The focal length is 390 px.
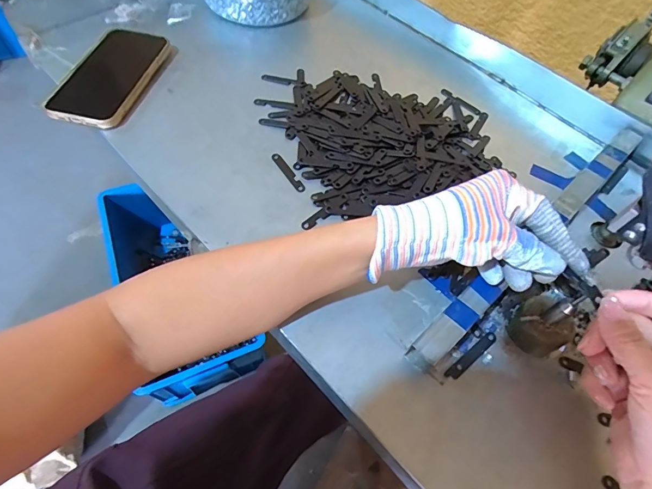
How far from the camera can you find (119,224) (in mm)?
1193

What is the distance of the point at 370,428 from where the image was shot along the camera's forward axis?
258mm

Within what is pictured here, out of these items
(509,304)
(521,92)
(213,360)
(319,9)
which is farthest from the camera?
(213,360)

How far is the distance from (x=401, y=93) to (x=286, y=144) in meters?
0.15

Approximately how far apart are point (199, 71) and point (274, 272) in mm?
305

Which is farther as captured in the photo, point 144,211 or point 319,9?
point 144,211

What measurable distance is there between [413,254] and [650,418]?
152 mm

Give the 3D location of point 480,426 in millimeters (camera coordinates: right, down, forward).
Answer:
(104, 122, 259)

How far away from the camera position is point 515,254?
24.4 centimetres

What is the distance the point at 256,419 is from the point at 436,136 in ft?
1.31

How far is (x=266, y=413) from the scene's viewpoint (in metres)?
0.50

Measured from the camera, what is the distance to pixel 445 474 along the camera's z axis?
24.1 centimetres

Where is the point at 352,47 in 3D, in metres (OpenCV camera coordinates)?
(0.034, -0.252, 0.491)

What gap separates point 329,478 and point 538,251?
35.24 inches

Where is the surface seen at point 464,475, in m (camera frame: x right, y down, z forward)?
(0.087, 0.144, 0.241)

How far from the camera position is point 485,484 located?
239 millimetres

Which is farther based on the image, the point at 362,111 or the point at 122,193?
the point at 122,193

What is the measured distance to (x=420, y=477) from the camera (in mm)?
242

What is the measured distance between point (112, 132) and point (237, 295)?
246mm

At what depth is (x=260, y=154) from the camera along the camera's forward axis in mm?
374

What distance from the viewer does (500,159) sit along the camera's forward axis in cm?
39.9

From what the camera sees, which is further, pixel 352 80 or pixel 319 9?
pixel 319 9

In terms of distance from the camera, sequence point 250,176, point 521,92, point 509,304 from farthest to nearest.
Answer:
point 521,92 → point 250,176 → point 509,304
